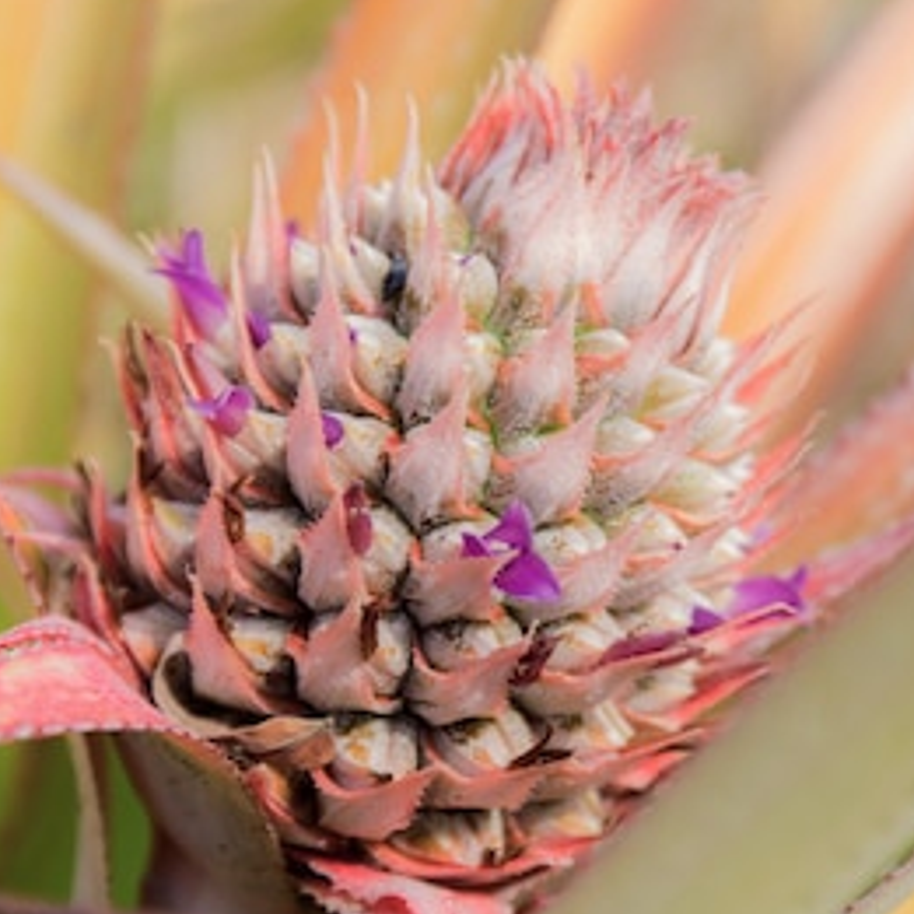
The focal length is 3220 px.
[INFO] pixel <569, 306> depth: 39.1 cm.
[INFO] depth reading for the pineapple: 38.7 cm.
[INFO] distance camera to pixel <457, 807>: 39.1 cm.
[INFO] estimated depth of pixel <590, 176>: 40.8 cm.
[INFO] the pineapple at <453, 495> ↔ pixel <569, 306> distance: 2.7 cm.
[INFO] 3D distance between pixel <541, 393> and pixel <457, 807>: 5.1 cm.
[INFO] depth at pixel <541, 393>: 39.3 cm.
